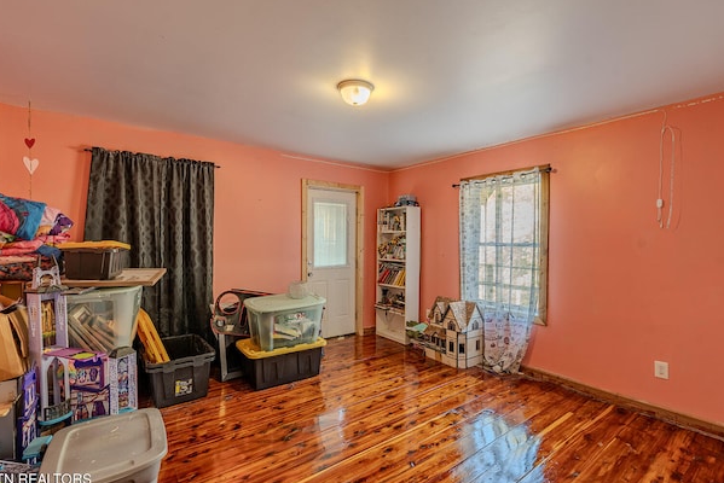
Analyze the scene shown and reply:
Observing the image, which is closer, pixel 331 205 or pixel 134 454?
pixel 134 454

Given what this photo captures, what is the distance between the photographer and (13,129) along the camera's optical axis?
2868 millimetres

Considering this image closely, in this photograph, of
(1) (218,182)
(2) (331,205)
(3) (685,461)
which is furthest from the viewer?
(2) (331,205)

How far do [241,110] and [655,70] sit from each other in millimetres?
2879

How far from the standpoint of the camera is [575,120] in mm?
2970

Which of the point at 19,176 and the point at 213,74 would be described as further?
the point at 19,176

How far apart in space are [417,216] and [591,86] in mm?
2617

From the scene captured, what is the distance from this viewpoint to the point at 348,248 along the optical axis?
4907mm

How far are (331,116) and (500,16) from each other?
64.8 inches

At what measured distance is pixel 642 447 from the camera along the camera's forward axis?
225 cm

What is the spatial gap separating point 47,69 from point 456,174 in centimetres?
374

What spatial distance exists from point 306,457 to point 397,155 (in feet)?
10.9

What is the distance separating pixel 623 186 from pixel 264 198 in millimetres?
3562

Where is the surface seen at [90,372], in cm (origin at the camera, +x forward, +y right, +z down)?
(155, -119, 58)

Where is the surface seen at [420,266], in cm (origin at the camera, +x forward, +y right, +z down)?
(475, 80, 34)

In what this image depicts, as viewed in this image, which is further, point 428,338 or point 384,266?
point 384,266

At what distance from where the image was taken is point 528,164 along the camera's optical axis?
11.5 ft

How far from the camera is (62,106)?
288 centimetres

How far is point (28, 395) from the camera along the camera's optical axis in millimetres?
1327

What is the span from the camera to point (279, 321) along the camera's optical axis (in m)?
3.23

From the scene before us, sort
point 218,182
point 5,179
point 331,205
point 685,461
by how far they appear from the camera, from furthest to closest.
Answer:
point 331,205, point 218,182, point 5,179, point 685,461

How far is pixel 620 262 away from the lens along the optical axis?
2886 mm

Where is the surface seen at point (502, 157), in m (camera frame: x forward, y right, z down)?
(3.75, 1.52, -0.91)
